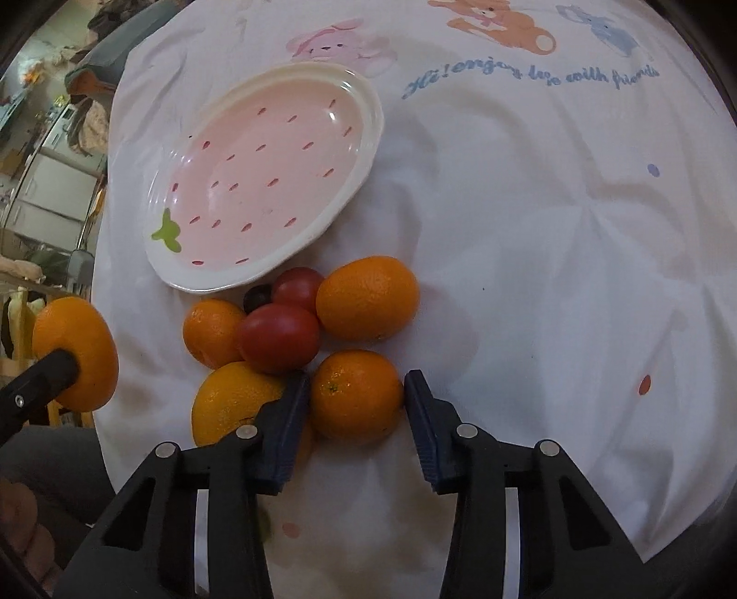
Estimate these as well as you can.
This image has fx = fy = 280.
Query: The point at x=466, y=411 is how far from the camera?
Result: Roughly 4.2 in.
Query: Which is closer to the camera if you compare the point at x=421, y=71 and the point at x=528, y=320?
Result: The point at x=528, y=320.
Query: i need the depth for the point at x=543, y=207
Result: Roughly 4.4 in.
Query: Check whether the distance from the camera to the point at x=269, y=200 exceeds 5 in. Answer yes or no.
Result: Yes.
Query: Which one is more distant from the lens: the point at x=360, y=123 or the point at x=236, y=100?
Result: The point at x=236, y=100.
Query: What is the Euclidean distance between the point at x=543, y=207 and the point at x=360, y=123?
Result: Roughly 4.6 in.
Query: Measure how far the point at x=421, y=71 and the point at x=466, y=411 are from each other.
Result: Roughly 8.5 in.
